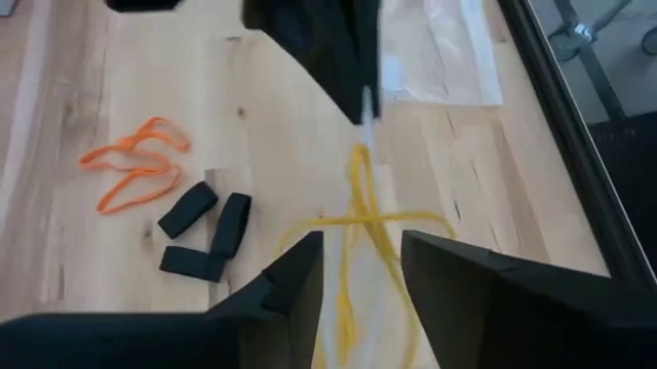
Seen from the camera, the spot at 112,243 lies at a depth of 285 mm.
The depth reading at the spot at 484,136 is 343 mm.
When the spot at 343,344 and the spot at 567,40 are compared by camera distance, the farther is the spot at 567,40.
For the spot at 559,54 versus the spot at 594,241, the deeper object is the spot at 559,54.
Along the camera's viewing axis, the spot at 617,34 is 1365 mm out.
